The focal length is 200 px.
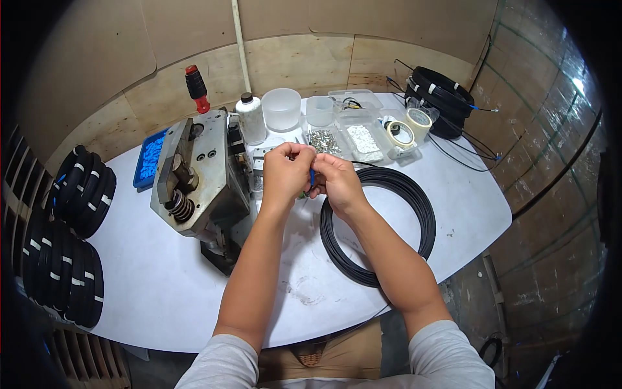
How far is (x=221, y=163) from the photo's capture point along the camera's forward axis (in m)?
0.269

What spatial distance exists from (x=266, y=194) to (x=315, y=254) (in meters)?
0.201

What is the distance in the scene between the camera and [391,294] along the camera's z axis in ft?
1.018

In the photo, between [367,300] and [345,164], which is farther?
[367,300]

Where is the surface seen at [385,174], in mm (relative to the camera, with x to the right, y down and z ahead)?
(196, -56, 486)

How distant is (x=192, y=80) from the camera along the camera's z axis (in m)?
0.270

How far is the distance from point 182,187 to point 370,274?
1.206ft

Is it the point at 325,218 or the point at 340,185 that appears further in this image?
the point at 325,218

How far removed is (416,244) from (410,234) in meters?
0.031

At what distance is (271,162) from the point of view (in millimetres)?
300

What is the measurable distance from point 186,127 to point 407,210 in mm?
527

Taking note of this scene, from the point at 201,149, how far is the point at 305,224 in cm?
28.1

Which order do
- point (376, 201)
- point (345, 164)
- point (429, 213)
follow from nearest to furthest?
point (345, 164) < point (429, 213) < point (376, 201)

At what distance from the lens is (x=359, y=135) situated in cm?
59.3

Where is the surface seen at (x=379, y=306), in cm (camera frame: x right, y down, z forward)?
(14.9, 23.2, 35.8)

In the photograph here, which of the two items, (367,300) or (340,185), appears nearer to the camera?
(340,185)

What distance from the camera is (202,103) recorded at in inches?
12.74

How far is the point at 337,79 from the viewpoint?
80.5cm

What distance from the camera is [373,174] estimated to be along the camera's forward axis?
1.617 feet

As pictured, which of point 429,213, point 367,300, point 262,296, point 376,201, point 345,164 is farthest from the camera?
point 376,201

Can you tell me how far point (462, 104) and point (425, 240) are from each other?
0.506 metres

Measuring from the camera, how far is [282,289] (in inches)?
15.06

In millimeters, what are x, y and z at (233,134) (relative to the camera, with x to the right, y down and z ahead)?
(-155, -128, 375)
